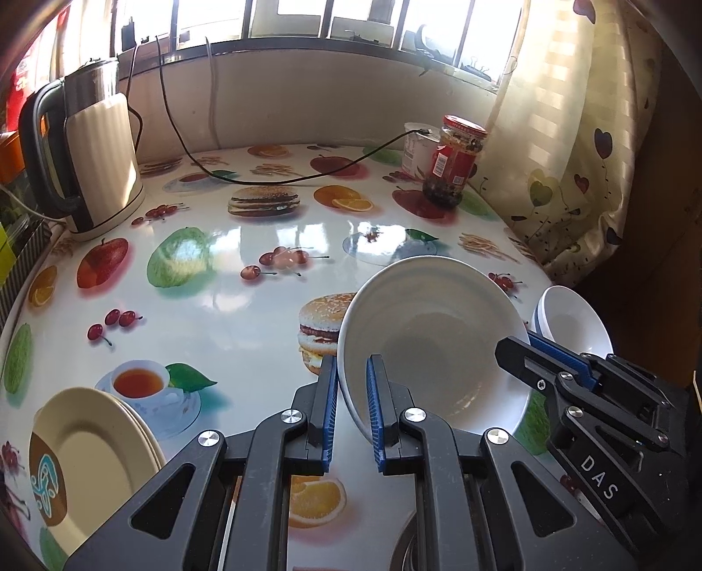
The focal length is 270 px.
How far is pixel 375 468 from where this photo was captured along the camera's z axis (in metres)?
0.153

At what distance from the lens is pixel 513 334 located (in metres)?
0.139

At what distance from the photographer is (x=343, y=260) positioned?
272 mm

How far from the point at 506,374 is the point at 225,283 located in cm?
23.6

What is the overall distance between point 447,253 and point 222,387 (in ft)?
0.907

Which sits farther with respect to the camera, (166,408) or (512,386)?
(166,408)

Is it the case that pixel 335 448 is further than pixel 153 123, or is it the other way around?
pixel 153 123

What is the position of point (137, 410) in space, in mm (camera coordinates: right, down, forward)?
(-159, 88, 143)

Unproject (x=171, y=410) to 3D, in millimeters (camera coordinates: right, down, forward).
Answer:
(-129, 84, 151)

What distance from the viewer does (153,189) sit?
12.68 inches

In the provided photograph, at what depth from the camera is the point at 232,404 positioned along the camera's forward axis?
6.53 inches

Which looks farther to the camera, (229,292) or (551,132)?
(551,132)

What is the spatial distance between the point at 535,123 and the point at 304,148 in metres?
0.454

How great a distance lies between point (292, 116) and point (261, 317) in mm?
418

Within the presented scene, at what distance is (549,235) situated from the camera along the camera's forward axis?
455 millimetres

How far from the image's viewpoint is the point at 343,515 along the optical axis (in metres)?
0.129

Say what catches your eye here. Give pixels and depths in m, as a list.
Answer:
- large white bowl [432,343]: 0.156 m
- fruit-print table [219,307]: 0.214 m

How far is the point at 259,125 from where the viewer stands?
0.423m
